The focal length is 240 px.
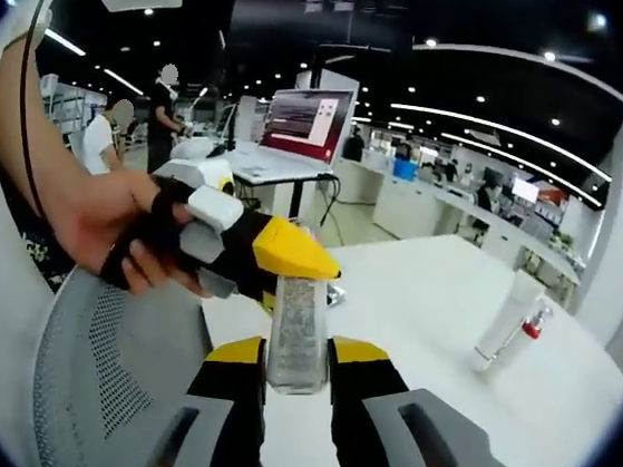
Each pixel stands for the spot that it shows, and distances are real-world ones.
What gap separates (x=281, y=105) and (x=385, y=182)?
2.586m

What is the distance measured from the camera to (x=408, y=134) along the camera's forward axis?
16.323 feet

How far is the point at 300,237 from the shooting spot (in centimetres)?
13.0

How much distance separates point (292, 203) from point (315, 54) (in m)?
0.513

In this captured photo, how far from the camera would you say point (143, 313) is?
27.6 centimetres

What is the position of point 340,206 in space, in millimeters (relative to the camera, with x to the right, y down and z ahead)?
(470, -432, 3788)

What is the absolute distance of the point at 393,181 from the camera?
293.7 centimetres

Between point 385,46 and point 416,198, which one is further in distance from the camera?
point 416,198

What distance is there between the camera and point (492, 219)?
7.211 feet

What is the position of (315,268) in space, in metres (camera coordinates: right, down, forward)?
(0.002, 0.018, 0.123)

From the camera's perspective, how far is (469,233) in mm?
3309

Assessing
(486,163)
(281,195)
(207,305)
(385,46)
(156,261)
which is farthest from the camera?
(486,163)

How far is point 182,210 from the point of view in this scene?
13.4 centimetres

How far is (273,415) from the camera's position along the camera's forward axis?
20.2cm

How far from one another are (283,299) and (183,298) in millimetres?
300

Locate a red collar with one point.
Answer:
(533, 327)

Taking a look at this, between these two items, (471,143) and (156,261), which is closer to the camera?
(156,261)

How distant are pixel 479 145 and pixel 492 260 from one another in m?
5.380
